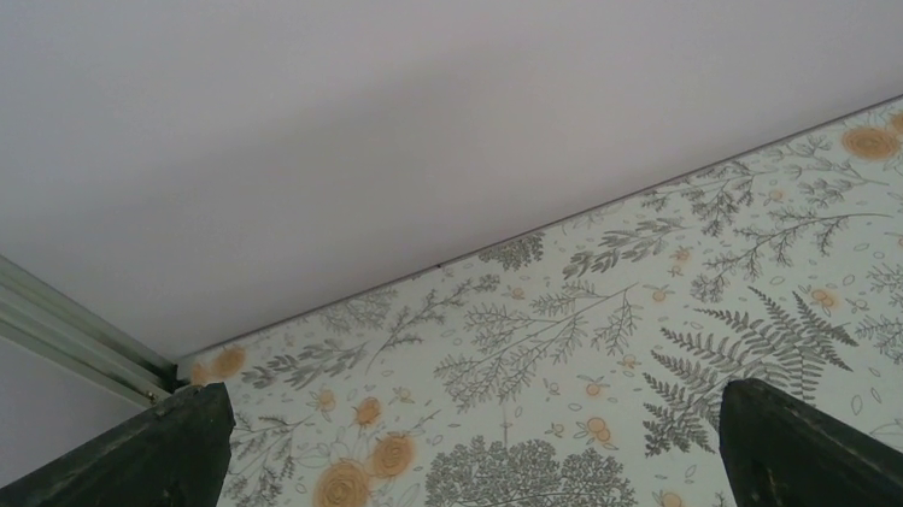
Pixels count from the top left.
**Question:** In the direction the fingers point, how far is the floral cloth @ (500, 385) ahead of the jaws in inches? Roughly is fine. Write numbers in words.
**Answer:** Nine inches.

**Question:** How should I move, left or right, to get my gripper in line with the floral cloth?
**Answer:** Right.

